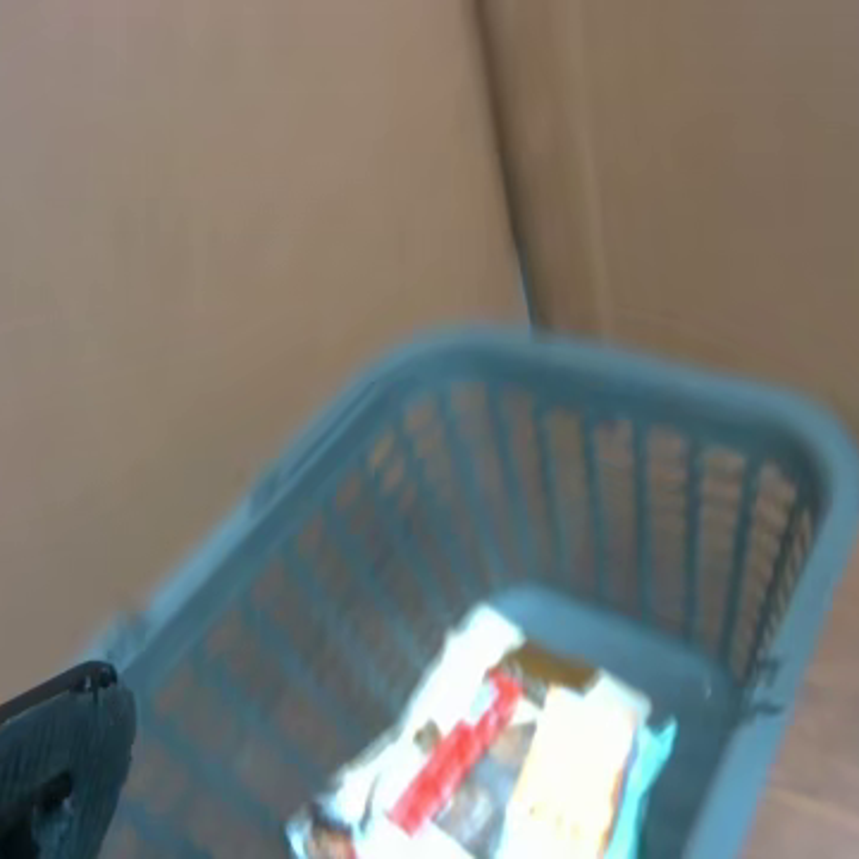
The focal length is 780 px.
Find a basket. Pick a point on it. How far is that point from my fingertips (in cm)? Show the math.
Where the fingertips would meet: at (522, 707), depth ≈ 9.5 cm
Basket: at (600, 487), depth ≈ 52.6 cm
Forward = object depth - fingertip depth = 52.6 - 9.5 = 43.1 cm
Right of the fingertips ≈ 4.8 cm
Down from the fingertips ≈ 0.3 cm
Total distance = √(forward² + right² + down²) = √(43.1² + 4.8² + 0.3²) = 43.4 cm
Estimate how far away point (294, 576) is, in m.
0.456
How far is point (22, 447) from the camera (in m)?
0.440
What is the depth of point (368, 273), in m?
0.638
